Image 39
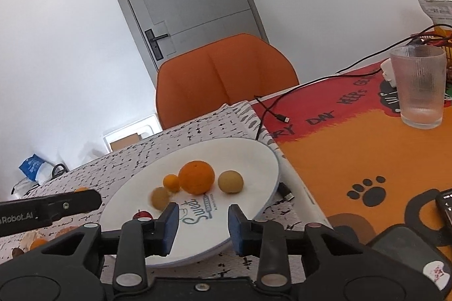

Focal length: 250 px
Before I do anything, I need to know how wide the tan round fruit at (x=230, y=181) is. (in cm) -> 2.8 centimetres
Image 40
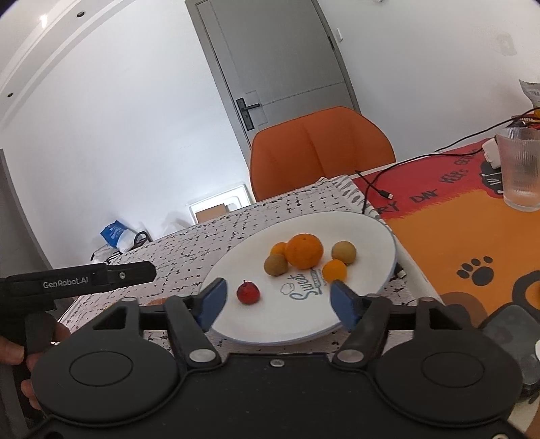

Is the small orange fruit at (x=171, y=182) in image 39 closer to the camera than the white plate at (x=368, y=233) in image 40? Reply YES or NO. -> NO
